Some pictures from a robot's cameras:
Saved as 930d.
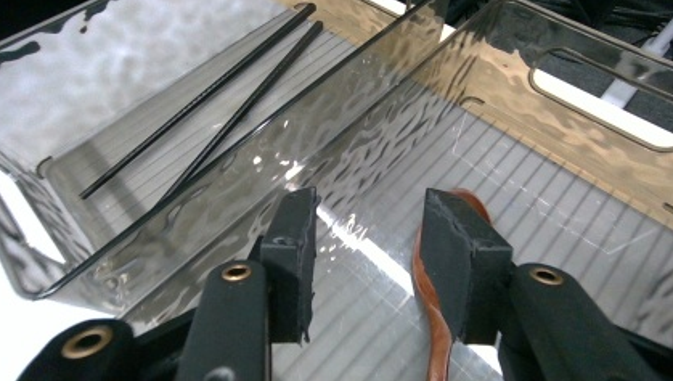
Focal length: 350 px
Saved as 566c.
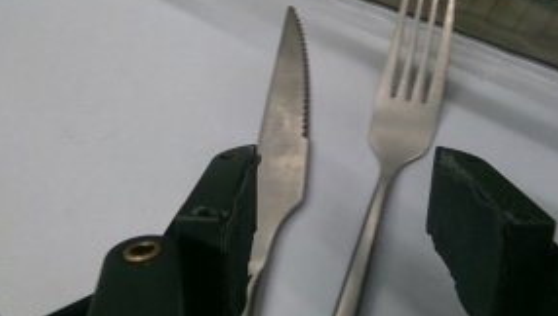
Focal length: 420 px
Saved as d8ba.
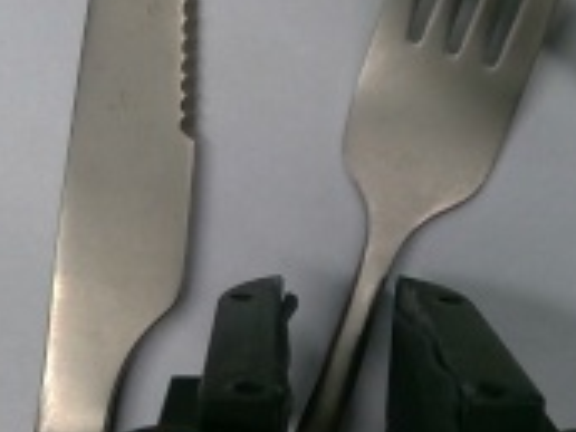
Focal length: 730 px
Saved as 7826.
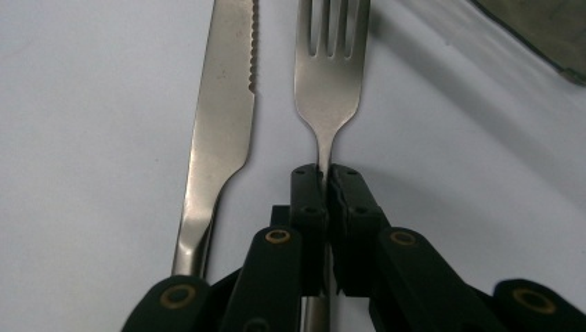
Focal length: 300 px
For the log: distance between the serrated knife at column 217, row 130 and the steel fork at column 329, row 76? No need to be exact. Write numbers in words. four centimetres
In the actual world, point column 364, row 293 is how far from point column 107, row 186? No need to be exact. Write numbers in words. ten centimetres
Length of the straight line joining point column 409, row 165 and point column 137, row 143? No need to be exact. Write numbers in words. ten centimetres
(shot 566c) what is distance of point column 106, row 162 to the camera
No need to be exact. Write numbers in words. nineteen centimetres
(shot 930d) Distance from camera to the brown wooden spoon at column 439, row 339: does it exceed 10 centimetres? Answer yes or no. yes
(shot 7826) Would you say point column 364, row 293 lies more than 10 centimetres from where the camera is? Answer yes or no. no
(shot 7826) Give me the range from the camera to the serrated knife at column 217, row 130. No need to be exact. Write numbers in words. eleven centimetres
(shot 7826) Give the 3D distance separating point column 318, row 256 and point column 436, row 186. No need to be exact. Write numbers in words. six centimetres
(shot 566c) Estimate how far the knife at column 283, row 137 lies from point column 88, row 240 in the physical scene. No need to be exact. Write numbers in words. nine centimetres
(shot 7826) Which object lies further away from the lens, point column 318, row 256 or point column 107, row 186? point column 107, row 186
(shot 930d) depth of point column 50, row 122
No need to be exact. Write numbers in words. twenty-three centimetres
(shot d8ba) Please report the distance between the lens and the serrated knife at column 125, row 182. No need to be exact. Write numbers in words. eleven centimetres
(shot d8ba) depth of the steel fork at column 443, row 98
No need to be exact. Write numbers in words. eleven centimetres
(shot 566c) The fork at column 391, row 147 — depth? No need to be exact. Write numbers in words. fifteen centimetres
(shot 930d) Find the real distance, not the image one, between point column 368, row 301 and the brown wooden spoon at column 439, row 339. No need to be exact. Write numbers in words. four centimetres
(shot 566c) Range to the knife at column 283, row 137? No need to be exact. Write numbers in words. seventeen centimetres
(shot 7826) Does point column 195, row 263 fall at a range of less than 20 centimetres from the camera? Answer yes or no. yes
